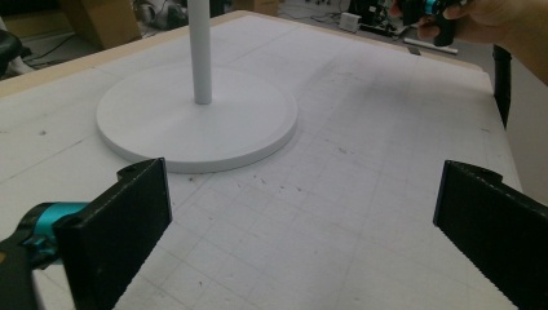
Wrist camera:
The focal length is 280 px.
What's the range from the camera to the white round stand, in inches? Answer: 11.1 inches
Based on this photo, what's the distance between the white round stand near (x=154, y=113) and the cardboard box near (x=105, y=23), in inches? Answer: 74.7 inches
